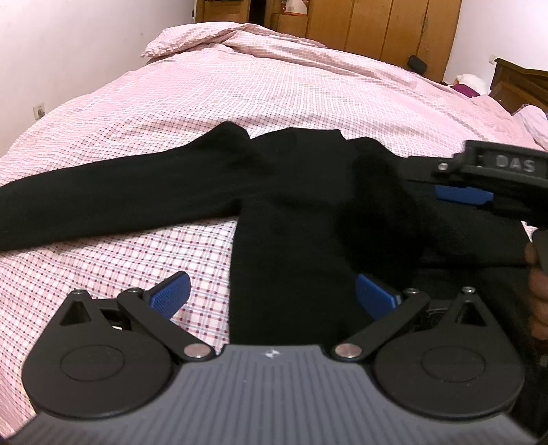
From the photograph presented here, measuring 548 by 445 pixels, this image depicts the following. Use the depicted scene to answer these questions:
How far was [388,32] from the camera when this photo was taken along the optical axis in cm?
198.1

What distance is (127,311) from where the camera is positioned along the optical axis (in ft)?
0.25

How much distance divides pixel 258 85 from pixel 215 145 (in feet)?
1.04

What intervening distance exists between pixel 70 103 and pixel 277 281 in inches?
25.08

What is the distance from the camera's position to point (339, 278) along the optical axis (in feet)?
0.64

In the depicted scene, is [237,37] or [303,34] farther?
[303,34]

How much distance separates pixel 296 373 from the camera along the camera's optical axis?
52 millimetres

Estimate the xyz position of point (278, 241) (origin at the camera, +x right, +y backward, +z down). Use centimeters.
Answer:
(0.4, -21.0, 2.1)

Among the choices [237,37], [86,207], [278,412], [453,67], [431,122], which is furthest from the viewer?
[453,67]

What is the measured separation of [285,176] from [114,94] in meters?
0.47

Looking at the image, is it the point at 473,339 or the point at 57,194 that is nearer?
the point at 473,339

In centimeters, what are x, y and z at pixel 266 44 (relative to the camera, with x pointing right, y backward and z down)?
(-2.9, -80.6, -64.1)

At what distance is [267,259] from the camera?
19.5cm

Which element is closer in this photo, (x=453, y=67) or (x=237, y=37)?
(x=237, y=37)

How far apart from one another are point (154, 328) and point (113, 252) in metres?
0.15

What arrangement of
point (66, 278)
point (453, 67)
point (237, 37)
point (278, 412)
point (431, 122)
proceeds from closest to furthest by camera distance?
point (278, 412) < point (66, 278) < point (431, 122) < point (237, 37) < point (453, 67)

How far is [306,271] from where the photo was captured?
19.6 cm

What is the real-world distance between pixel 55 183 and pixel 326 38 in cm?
279.4

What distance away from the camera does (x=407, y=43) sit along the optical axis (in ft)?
6.61

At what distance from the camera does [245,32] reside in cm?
87.7

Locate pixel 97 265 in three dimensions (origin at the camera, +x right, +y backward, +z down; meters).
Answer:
(-0.143, -0.170, 0.041)

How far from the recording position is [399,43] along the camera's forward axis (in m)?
2.04

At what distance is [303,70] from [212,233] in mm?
707
